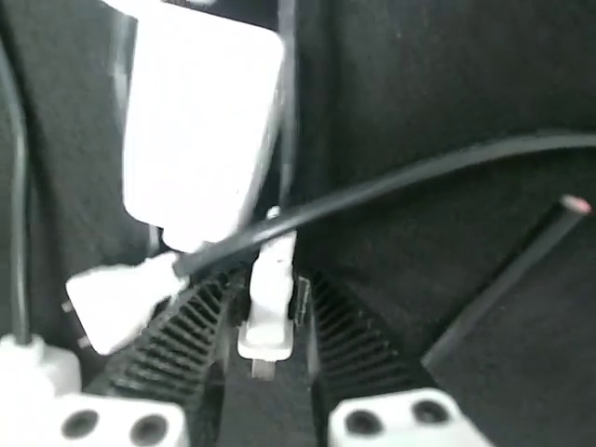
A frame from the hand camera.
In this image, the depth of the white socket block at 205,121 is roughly 0.092 meters.
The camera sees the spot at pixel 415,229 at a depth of 0.113 meters.
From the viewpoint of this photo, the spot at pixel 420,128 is 0.103 meters away.
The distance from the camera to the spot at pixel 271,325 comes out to 0.114 meters.
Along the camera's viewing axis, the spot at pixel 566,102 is 0.097 meters out.
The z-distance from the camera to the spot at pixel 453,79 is 0.099 meters.
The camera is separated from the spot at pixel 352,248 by 0.118 meters.
